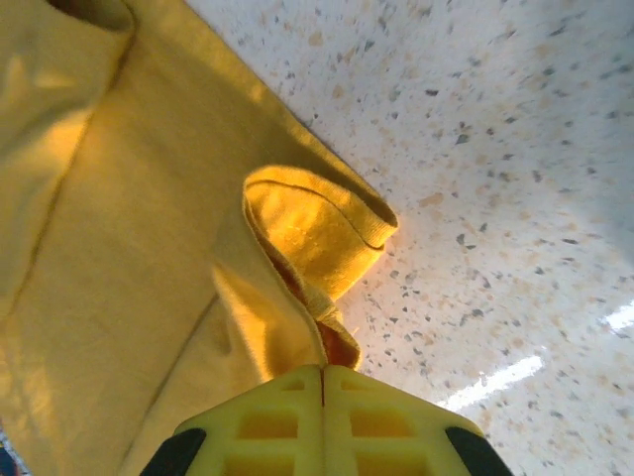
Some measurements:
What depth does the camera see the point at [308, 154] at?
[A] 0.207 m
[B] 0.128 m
B

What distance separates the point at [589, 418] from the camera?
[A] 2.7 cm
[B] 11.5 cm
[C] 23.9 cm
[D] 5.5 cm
B

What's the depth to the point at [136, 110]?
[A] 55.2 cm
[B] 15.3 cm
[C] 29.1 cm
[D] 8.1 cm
B

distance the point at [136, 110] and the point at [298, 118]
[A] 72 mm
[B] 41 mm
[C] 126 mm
A

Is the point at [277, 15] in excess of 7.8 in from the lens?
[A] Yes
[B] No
B

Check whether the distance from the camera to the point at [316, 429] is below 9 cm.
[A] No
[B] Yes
B

